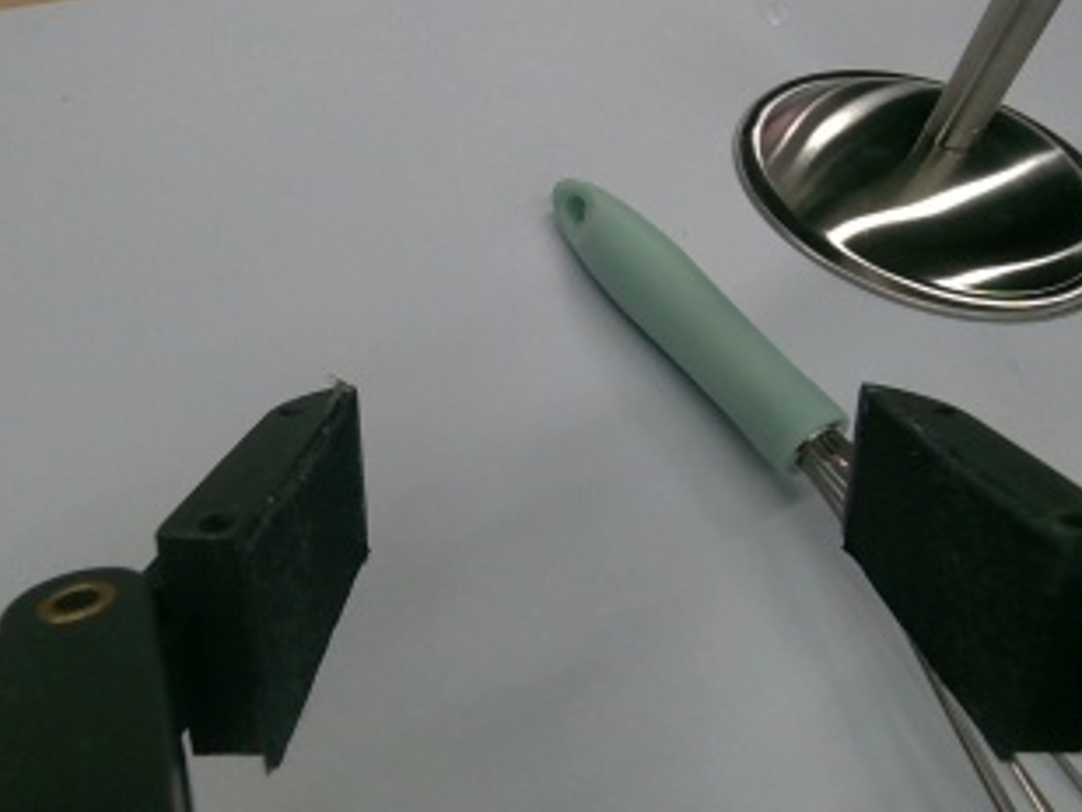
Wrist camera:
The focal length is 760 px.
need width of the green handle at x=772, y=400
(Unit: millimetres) 23 millimetres.
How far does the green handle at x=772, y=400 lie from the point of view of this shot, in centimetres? 19.4 centimetres.
